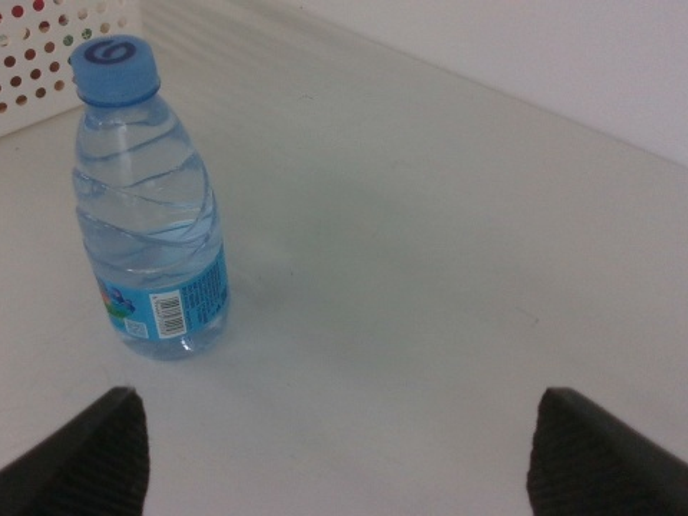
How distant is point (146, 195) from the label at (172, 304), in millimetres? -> Around 63 mm.
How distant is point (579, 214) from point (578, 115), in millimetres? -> Around 123 mm.
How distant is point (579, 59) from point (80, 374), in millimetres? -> Around 431 mm.
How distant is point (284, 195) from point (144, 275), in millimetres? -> Around 182 mm.
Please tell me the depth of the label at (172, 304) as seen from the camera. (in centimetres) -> It's 31.1 cm away.
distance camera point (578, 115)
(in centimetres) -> 55.0 cm from the camera.
